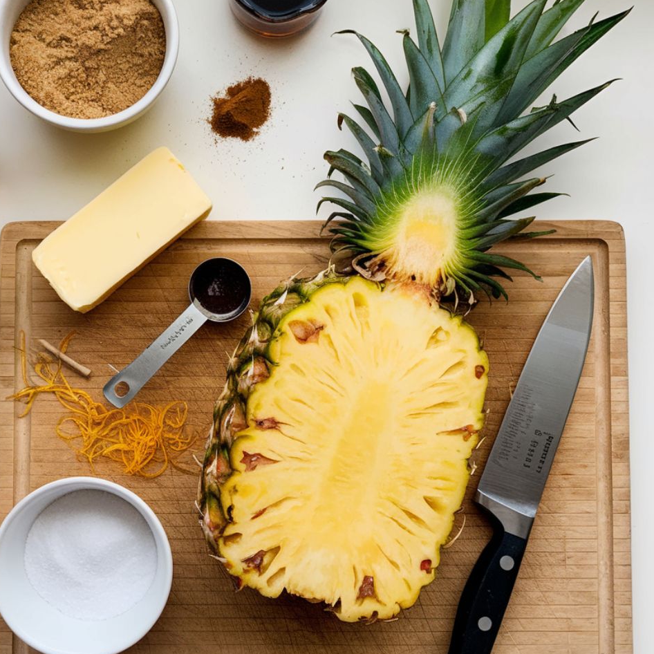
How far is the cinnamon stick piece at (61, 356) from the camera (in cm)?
51.4
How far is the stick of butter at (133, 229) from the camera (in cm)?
49.4
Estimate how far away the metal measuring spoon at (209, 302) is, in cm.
50.9
